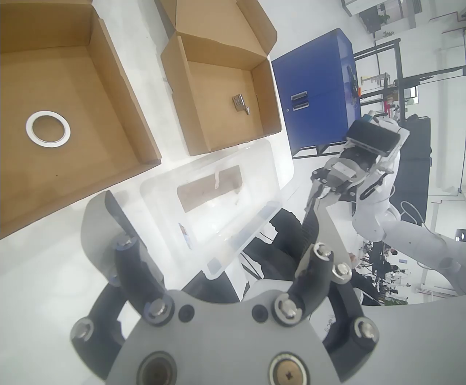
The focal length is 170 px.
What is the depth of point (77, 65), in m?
0.244
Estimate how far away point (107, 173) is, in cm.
28.0
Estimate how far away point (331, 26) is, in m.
3.566
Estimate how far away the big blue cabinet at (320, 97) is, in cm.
104.8
